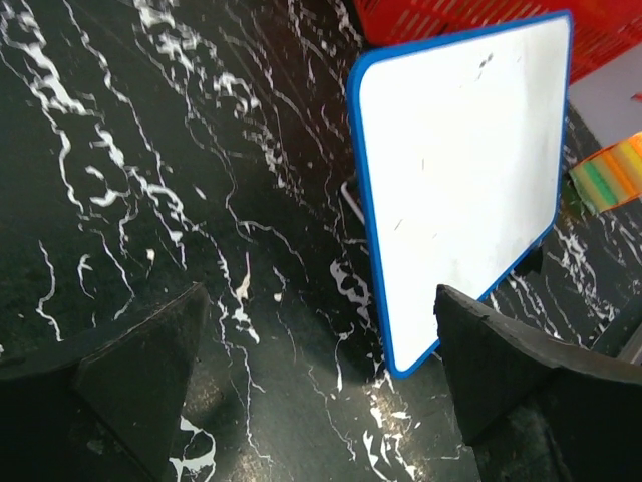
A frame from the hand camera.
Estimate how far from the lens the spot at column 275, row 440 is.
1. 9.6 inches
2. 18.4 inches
1
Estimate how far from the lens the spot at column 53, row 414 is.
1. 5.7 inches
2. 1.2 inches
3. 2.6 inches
3
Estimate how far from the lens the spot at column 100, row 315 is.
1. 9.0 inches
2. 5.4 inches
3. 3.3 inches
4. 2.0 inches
1
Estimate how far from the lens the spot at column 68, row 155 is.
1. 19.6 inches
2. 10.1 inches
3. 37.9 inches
2
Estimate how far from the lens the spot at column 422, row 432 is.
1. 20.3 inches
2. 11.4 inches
2
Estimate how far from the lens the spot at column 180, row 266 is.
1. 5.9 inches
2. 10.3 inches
2
